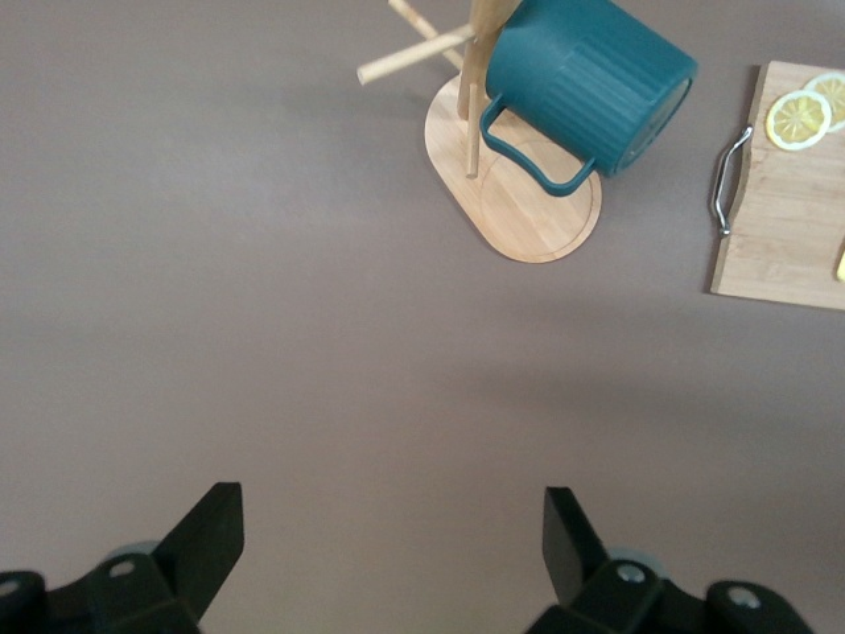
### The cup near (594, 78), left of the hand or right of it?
right

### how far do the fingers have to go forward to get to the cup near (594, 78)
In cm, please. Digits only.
13.2

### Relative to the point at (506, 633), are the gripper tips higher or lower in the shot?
higher

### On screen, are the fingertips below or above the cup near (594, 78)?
below

